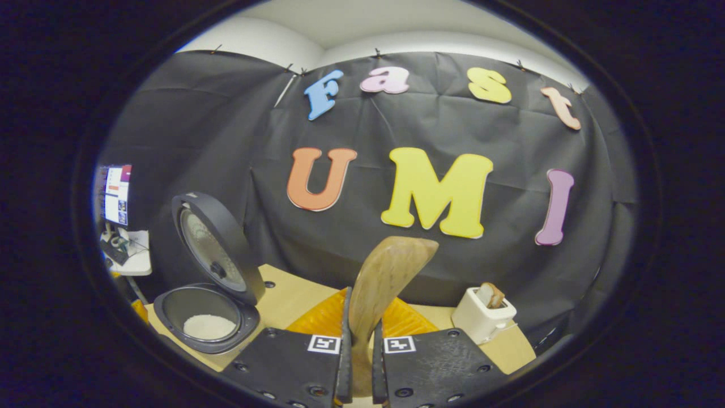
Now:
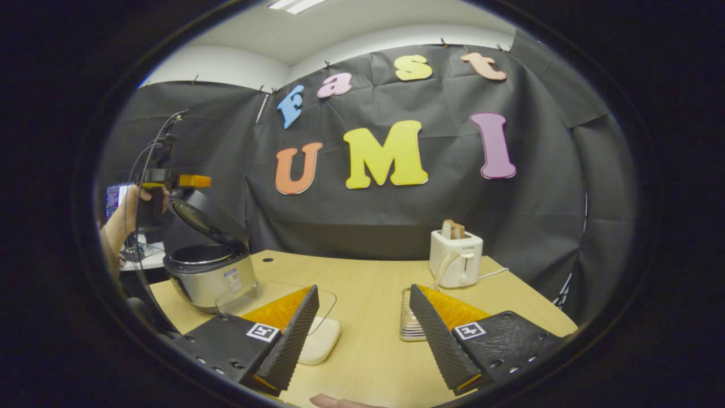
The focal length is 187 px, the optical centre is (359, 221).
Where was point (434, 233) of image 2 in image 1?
[469, 292]
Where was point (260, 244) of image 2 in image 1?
[259, 254]
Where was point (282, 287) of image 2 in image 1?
hidden
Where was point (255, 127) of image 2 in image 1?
[273, 111]
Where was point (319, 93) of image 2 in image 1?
[363, 85]
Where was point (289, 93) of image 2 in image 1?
[323, 78]
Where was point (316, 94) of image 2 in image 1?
[358, 86]
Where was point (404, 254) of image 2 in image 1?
[426, 300]
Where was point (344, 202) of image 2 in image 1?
[373, 236]
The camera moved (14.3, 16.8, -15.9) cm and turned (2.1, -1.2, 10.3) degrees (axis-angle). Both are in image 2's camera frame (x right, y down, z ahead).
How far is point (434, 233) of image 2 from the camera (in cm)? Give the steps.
Same point in image 1: (469, 292)
Lens distortion: too large to triangulate
Depth by eye: about 60.6 cm
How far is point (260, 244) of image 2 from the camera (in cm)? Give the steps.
Same point in image 1: (259, 254)
Lens distortion: too large to triangulate
Depth by eye: about 109.6 cm
